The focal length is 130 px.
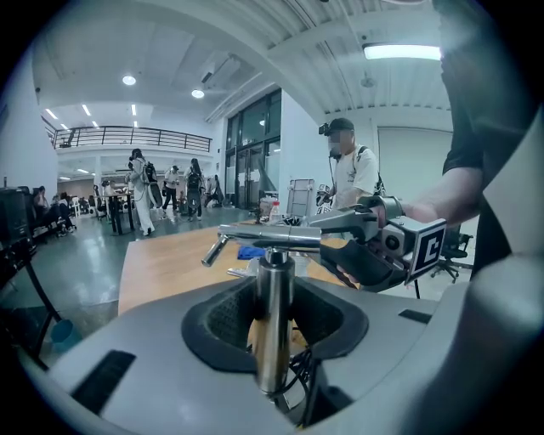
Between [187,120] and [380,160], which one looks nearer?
[380,160]

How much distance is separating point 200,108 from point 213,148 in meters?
1.978

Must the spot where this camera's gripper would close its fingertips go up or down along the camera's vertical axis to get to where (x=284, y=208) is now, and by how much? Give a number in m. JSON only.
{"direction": "up", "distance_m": 0.267}

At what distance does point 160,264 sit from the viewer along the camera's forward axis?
0.397m

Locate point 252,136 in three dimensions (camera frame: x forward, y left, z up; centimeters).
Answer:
(418.1, 71.9, 291.4)

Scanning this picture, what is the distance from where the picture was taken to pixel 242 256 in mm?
508

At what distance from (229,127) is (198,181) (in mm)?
3824

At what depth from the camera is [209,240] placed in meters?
0.675

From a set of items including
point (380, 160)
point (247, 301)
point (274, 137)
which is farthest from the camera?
point (274, 137)

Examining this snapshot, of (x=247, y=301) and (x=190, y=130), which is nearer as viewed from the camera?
(x=247, y=301)

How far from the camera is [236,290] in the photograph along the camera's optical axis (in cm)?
8.0

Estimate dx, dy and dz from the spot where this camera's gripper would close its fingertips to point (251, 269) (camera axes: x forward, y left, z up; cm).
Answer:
(29.5, 7.7, -12.4)

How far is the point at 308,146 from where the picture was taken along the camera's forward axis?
2751 mm

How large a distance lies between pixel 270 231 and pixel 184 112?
6879 millimetres

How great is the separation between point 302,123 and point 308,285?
141.98 inches

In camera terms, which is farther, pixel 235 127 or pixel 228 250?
pixel 235 127

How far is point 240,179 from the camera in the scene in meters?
4.849

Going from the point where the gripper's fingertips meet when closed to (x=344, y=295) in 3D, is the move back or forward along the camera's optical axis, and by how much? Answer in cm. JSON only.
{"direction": "back", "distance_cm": 4.2}

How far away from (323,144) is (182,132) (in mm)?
5566

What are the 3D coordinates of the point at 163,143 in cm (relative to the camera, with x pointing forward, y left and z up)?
(380.5, 433.0, 294.6)

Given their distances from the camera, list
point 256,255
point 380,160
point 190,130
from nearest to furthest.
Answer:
1. point 256,255
2. point 380,160
3. point 190,130

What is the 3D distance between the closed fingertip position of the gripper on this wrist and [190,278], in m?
0.399

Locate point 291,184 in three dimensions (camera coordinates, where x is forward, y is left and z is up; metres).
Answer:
(3.149, -0.504, 0.801)

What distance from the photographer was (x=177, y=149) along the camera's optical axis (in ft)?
14.106

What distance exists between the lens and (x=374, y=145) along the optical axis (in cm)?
195.6

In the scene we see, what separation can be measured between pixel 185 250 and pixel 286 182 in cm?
303.0

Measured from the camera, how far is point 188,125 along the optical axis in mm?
4266
